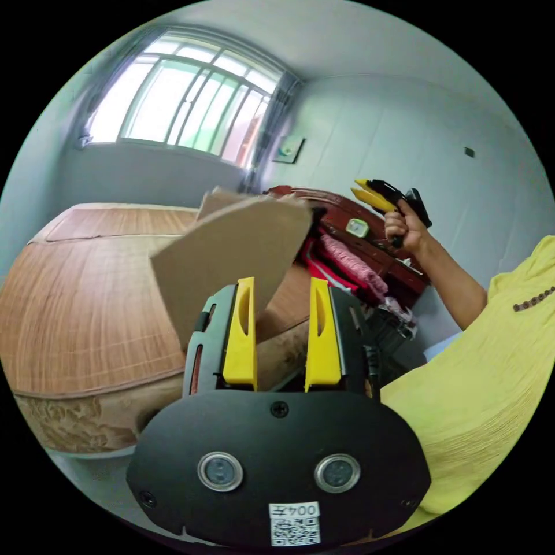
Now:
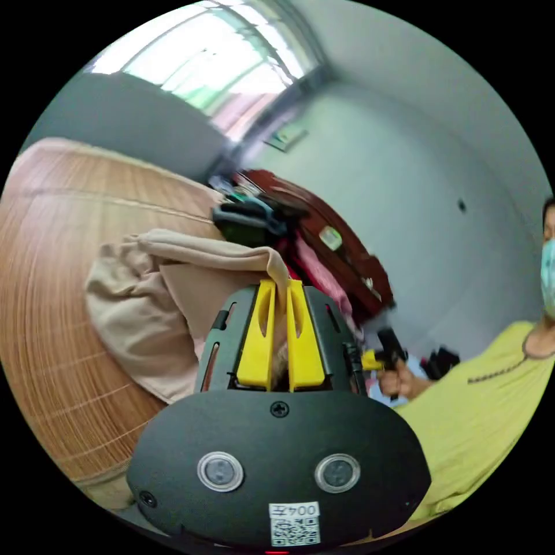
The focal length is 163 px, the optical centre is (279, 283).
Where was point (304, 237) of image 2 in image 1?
[330, 232]
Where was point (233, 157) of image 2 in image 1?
[252, 183]
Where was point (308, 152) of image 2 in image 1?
[313, 156]
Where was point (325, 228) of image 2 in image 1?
[350, 220]
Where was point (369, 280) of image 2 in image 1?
[407, 260]
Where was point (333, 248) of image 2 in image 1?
[361, 236]
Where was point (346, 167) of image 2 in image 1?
[351, 156]
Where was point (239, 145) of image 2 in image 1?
[253, 171]
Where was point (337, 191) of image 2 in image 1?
[351, 181]
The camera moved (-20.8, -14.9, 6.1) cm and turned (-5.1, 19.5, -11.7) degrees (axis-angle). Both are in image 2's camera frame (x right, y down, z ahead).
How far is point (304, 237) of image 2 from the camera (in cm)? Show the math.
Match in image 1: (330, 232)
Lens distortion: small
Without the rotation = (330, 232) rotated by (5.1, -19.5, 11.7) degrees = (284, 225)
Parallax in x = 284 − 304 = -20 px
Pixels from centre = 284 − 279 = 5 px
Depth = (focal length × move right − pixels from centre × move ahead) / parallax = (163 × (-20.8) − 5 × 6.1) / (-20) = (-3390.4 − 30.5) / (-20) = -3420.9 / (-20) = 171.0 cm
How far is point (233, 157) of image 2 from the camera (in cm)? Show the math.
Match in image 1: (252, 183)
Lens distortion: too large to triangulate
Estimated depth ≈ 262.8 cm
